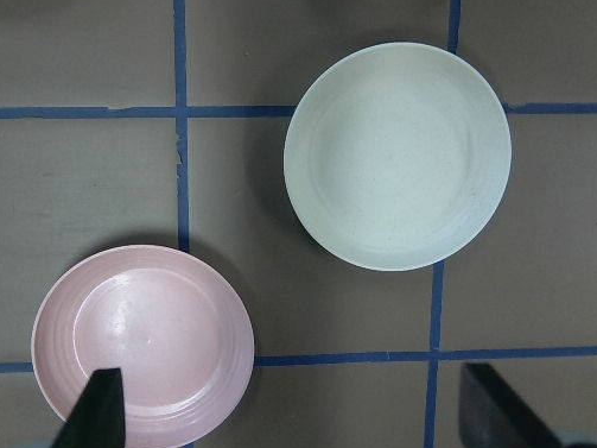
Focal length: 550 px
If the robot picked up the cream plate at (397, 156), it would carry it to the pink plate at (144, 347) by moving it to the left in the frame.
The pink plate at (144, 347) is the target; the vertical direction the cream plate at (397, 156) needs to travel in the image is down.
